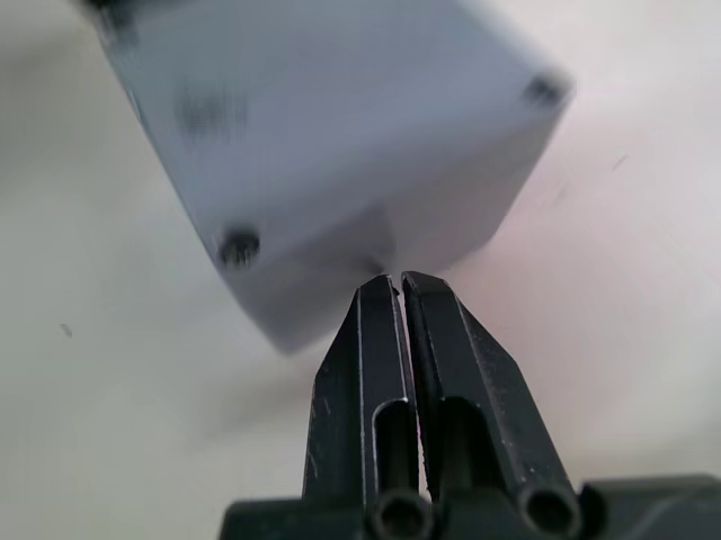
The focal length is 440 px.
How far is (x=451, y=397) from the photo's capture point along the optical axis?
6.4 cm

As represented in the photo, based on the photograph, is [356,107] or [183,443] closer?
[356,107]

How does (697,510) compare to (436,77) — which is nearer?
(697,510)

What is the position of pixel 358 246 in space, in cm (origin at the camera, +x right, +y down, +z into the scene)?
(0.0, -0.4, 8.0)

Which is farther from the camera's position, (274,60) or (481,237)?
(481,237)

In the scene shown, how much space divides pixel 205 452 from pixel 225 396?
1.4cm

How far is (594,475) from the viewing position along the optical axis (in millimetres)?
103

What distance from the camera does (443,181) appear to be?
0.261ft

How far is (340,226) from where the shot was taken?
0.074m

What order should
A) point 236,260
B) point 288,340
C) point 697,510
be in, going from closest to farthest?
point 697,510
point 236,260
point 288,340

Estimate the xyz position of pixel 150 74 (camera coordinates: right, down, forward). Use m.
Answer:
(-0.041, -0.037, 0.085)

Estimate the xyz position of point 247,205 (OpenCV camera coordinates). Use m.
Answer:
(-0.018, -0.010, 0.072)

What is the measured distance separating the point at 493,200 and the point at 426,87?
0.031 m

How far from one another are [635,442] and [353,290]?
0.259ft

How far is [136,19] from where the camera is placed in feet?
0.300

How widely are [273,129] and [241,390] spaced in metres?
0.066

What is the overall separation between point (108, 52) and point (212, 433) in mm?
88

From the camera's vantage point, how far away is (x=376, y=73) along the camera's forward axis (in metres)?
0.082

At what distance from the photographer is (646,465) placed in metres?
0.104

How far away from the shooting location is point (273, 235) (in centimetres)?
7.1

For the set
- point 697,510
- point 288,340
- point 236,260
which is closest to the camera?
point 697,510

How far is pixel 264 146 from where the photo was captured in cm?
7.6

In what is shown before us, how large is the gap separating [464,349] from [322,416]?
0.025 m
